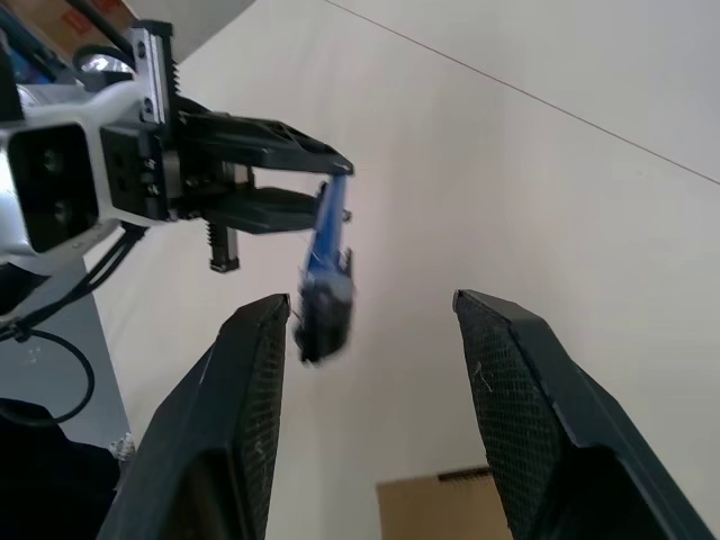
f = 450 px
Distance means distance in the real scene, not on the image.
The segment joining point (487, 415) and point (252, 332) has a length of 5 cm.
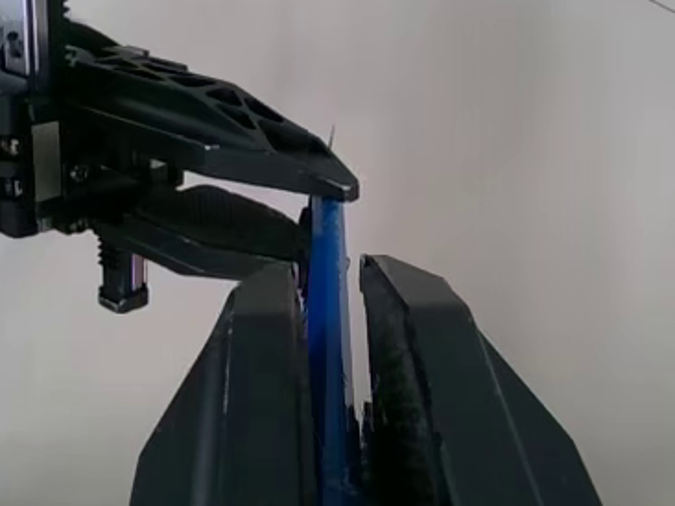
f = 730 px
The segment joining point (19, 39) and point (255, 392) has a length of 13 cm.
